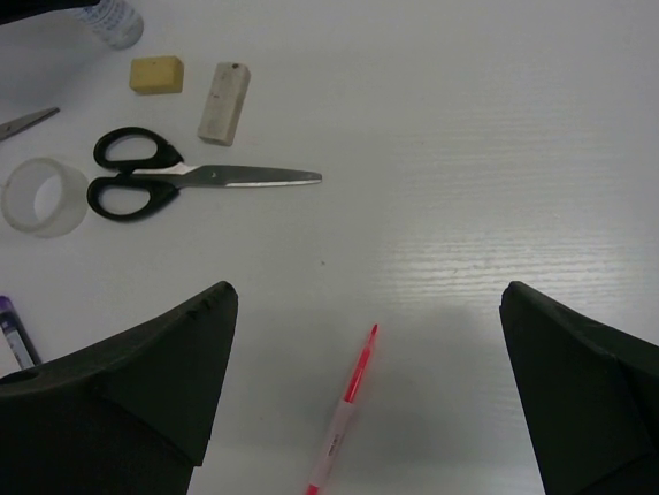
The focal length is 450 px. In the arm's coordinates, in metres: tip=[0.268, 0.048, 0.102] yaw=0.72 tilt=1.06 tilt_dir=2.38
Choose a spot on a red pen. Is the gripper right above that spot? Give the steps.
Red pen: at (346, 408)
Going straight down, the gripper lands at: (402, 304)
Offset right in the image ≈ -0.032 m
Offset up in the image ≈ -0.057 m
Image right, in the arm's axes = (cos(yaw), sin(yaw)) = (cos(0.72), sin(0.72)) = (0.752, 0.659)
Image up, in the arm's axes = (-sin(yaw), cos(yaw)) = (-0.659, 0.752)
Move = offset right · image right + offset up · image up = -0.032 · (0.752, 0.659) + (-0.057) · (-0.659, 0.752) = (0.013, -0.064) m
Goal = tip + move = (0.268, 0.048) + (0.013, -0.064) = (0.281, -0.016) m
Distance to move = √(0.013² + (-0.064)²) = 0.065 m
Lined up (within 0.02 m)? 0.065 ≥ 0.02, so no
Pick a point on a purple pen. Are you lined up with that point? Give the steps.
Purple pen: at (14, 330)
Going straight down, the gripper lands at: (402, 304)
Offset right in the image ≈ -0.248 m
Offset up in the image ≈ -0.015 m
Image right, in the arm's axes = (cos(yaw), sin(yaw)) = (cos(0.72), sin(0.72)) = (0.752, 0.659)
Image up, in the arm's axes = (-sin(yaw), cos(yaw)) = (-0.659, 0.752)
Move = offset right · image right + offset up · image up = -0.248 · (0.752, 0.659) + (-0.015) · (-0.659, 0.752) = (-0.177, -0.175) m
Goal = tip + move = (0.268, 0.048) + (-0.177, -0.175) = (0.091, -0.127) m
Distance to move = √((-0.177)² + (-0.175)²) = 0.249 m
Lined up (within 0.02 m)? 0.249 ≥ 0.02, so no
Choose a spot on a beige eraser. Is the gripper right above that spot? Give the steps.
Beige eraser: at (154, 75)
Going straight down, the gripper lands at: (402, 304)
Offset right in the image ≈ -0.162 m
Offset up in the image ≈ 0.153 m
Image right, in the arm's axes = (cos(yaw), sin(yaw)) = (cos(0.72), sin(0.72)) = (0.752, 0.659)
Image up, in the arm's axes = (-sin(yaw), cos(yaw)) = (-0.659, 0.752)
Move = offset right · image right + offset up · image up = -0.162 · (0.752, 0.659) + 0.153 · (-0.659, 0.752) = (-0.223, 0.008) m
Goal = tip + move = (0.268, 0.048) + (-0.223, 0.008) = (0.045, 0.056) m
Distance to move = √((-0.223)² + 0.008²) = 0.223 m
Lined up (within 0.02 m)? 0.223 ≥ 0.02, so no
